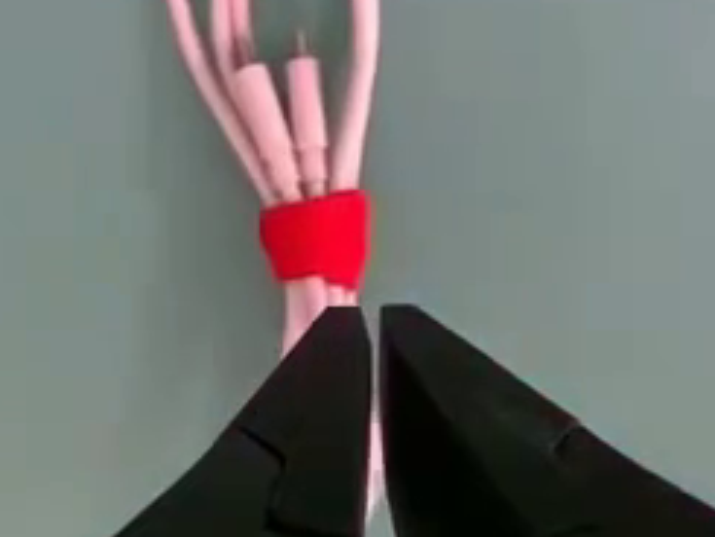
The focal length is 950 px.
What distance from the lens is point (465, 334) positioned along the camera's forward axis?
0.194 metres

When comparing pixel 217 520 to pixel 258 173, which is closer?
pixel 217 520

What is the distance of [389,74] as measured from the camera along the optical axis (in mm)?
187

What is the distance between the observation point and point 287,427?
0.248 feet

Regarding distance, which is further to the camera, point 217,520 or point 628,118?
point 628,118

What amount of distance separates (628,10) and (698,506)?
14.2 centimetres

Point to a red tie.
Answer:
(313, 237)

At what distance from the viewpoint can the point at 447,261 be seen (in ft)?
0.630

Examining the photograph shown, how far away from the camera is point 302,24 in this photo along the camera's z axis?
0.607 ft

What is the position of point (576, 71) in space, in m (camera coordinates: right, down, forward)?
(0.043, -0.039, 0.189)

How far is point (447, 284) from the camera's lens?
0.632 ft

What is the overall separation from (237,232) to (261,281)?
0.036 feet

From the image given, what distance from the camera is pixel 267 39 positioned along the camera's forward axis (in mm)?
185

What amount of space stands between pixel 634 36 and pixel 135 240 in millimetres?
107

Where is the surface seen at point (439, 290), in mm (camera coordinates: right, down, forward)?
(16, 4, 193)

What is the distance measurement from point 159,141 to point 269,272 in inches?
1.34

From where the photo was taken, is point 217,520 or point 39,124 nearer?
point 217,520

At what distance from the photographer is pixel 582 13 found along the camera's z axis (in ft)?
0.618
